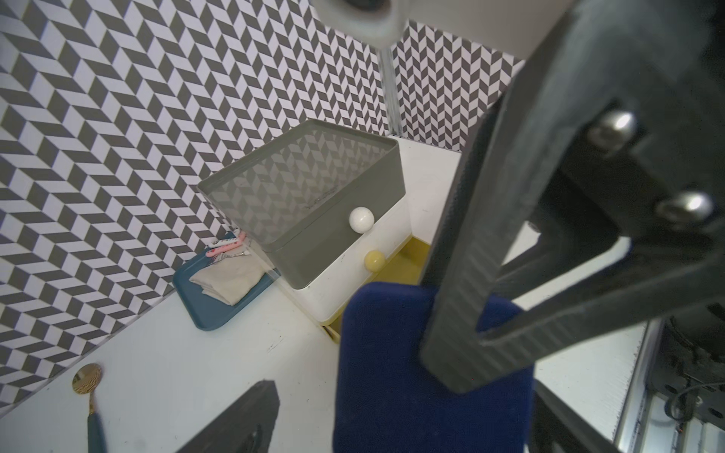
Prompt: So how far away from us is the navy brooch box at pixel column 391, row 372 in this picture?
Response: 7.9 cm.

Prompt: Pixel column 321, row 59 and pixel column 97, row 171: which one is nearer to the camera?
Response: Pixel column 97, row 171.

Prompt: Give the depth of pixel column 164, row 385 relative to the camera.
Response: 40.1 cm.

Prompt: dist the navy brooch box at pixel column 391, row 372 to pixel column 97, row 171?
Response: 59.8 cm.

